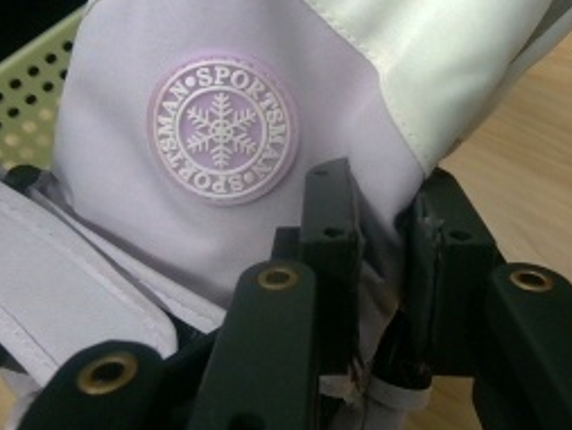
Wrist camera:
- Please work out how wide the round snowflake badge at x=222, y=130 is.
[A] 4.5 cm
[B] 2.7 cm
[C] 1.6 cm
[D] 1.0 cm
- [B]
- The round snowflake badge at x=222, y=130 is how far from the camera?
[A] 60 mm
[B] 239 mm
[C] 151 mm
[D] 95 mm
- [D]
